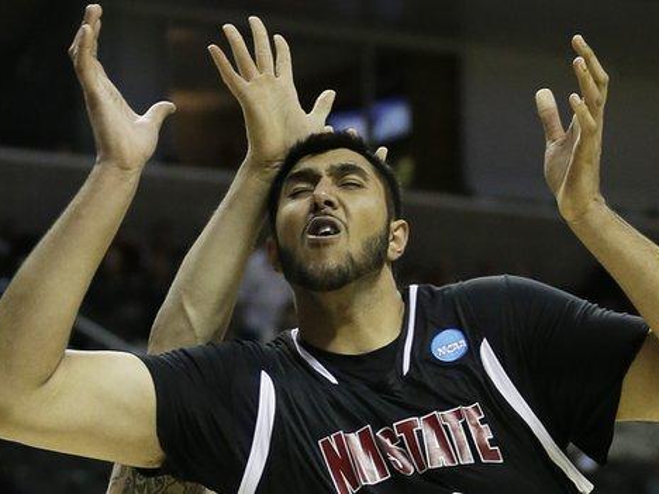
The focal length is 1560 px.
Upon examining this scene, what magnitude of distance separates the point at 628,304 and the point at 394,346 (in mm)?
11747

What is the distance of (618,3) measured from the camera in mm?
17607

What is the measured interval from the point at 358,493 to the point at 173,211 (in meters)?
14.6

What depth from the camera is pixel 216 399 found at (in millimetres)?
3757

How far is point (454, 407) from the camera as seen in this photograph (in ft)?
12.2

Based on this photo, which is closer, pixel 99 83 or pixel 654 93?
pixel 99 83

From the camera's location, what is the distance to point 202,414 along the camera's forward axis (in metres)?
3.72

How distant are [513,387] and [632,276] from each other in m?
0.44

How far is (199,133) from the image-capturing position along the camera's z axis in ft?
61.0

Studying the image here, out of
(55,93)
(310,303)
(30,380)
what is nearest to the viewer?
(30,380)

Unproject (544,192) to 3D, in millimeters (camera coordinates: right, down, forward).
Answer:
(2745, -702, 19838)

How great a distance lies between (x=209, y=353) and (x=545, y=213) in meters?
15.8

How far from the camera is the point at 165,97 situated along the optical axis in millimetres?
18357

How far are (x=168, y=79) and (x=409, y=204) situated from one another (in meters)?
3.28

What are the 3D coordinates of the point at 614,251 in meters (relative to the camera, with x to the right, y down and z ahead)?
(0.64, 0.01, 3.50)

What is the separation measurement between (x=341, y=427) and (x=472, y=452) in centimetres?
32

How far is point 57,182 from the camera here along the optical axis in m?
17.7

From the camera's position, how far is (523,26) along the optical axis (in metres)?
18.9

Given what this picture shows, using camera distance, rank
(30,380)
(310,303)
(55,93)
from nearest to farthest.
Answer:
1. (30,380)
2. (310,303)
3. (55,93)

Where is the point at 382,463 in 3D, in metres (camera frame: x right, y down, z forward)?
(0.12, 0.51, 3.63)

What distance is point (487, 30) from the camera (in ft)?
63.3

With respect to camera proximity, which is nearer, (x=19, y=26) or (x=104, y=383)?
(x=104, y=383)
